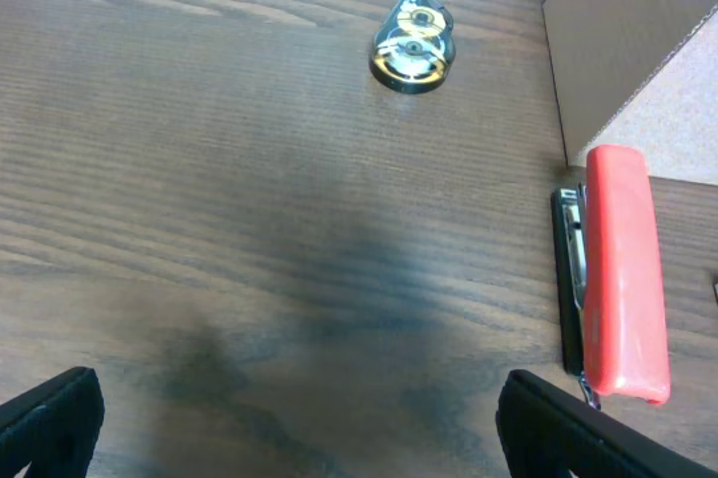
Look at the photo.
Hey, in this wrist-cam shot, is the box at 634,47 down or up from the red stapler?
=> up
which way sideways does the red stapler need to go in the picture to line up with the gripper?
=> left
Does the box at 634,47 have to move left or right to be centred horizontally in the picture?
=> left
